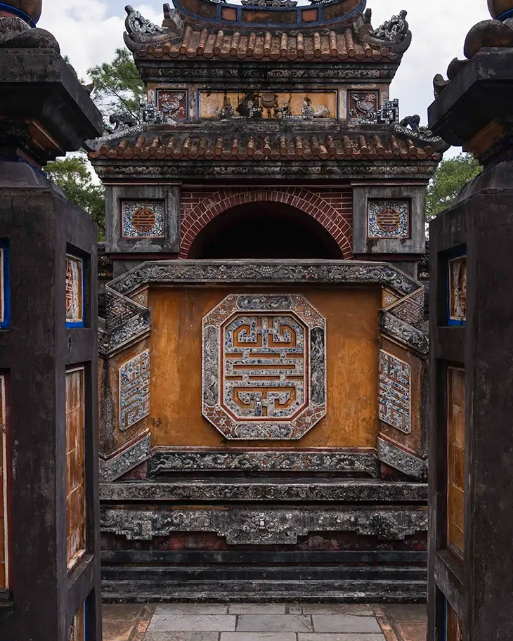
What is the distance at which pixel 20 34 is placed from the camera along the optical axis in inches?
119

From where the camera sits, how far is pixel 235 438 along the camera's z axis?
615 centimetres

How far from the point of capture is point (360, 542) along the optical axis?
585 centimetres

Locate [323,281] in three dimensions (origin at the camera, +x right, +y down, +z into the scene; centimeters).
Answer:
(58, -34, 608)

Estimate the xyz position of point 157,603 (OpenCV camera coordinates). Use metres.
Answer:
(-0.80, 2.27, 5.53)

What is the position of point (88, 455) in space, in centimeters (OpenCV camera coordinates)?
(-92, 74, 383)

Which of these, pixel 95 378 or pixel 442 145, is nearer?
pixel 95 378

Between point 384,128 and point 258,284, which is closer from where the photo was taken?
point 258,284

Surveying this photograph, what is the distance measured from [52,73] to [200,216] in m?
7.71

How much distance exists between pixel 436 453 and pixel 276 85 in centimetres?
842

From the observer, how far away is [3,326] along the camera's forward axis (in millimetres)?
3061

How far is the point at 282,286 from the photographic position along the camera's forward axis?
20.2ft

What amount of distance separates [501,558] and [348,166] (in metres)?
7.90

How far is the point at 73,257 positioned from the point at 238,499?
3.03 meters

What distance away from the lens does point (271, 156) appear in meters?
10.1

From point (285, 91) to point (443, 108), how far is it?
26.2ft

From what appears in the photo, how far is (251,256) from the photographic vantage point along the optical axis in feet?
43.2

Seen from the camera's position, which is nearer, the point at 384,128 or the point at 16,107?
the point at 16,107

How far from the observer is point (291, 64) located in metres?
10.7

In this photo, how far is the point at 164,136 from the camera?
1066 cm

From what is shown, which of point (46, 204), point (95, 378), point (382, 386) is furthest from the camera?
point (382, 386)

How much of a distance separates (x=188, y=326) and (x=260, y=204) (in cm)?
494

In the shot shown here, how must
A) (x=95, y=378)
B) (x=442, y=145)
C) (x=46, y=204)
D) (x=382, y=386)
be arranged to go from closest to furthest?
(x=46, y=204)
(x=95, y=378)
(x=382, y=386)
(x=442, y=145)
